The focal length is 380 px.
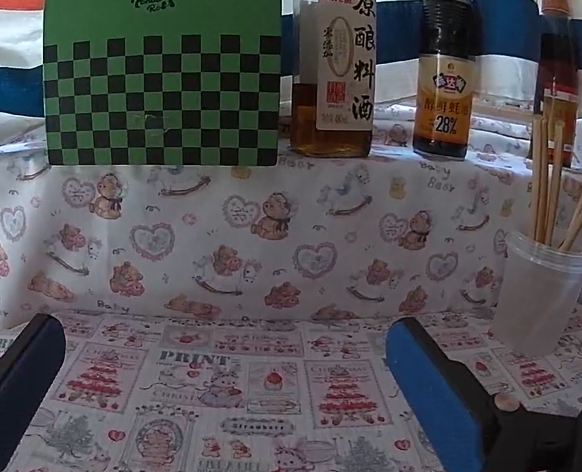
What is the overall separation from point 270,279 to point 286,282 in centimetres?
1.4

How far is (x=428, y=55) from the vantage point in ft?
1.081

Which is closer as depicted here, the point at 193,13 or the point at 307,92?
the point at 193,13

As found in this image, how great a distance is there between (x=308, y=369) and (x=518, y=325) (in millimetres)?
200

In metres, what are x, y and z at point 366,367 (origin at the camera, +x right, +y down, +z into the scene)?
(0.063, 0.104, 0.288)

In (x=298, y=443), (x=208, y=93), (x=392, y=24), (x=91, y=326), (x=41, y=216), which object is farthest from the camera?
(x=392, y=24)

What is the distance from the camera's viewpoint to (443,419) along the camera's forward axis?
78 millimetres

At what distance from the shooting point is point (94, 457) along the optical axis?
0.568 feet

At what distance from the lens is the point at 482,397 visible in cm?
7.3

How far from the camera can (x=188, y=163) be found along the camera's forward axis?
0.262m

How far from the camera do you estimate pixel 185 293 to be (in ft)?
1.015

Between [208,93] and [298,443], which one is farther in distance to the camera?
[208,93]

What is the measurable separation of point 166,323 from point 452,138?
1.051ft

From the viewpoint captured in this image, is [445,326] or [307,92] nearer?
[307,92]

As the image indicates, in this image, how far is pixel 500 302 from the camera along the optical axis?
332mm

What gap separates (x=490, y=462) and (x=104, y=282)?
0.313 m

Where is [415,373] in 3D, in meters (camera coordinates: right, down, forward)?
(0.035, 0.037, 0.096)

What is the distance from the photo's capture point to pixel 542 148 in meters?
0.223

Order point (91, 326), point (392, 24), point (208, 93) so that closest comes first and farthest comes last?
point (208, 93) < point (91, 326) < point (392, 24)

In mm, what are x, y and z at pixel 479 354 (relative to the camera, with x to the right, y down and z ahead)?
(173, 107, 304)

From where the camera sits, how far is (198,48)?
0.751 feet

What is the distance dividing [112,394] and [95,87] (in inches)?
8.55

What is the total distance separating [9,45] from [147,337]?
303 mm
